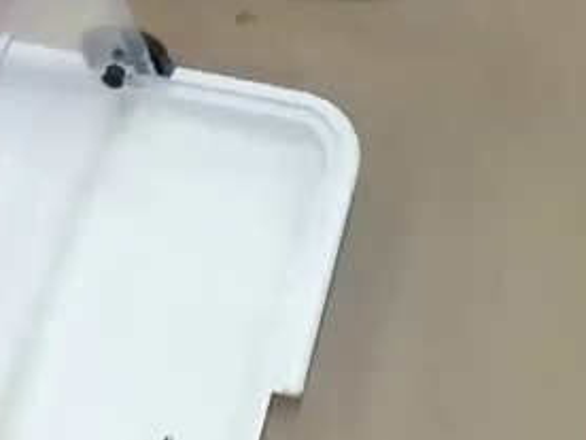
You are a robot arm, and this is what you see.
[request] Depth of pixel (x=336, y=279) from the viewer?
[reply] 44.6 centimeters.
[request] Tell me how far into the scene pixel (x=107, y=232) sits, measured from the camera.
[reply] 45.7 centimeters.
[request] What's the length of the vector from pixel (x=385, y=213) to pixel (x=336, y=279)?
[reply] 5.1 centimeters.
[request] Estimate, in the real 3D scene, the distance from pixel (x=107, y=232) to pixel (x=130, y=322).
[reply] 5.8 centimeters.
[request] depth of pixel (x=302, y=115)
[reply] 46.1 centimeters.
